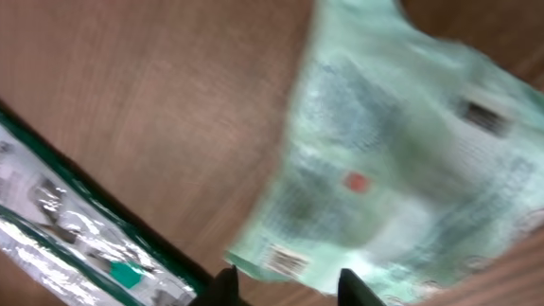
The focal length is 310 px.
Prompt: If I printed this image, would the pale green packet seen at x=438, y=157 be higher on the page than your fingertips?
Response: yes

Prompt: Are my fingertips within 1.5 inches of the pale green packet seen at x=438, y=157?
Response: no

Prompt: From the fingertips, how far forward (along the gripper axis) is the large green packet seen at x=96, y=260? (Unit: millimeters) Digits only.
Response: 86

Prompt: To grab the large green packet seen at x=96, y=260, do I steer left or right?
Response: left

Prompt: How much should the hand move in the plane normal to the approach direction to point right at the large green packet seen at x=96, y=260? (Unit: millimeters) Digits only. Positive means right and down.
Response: (-127, 67)

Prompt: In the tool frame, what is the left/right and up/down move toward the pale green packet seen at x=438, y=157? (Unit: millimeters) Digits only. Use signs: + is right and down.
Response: (44, -37)

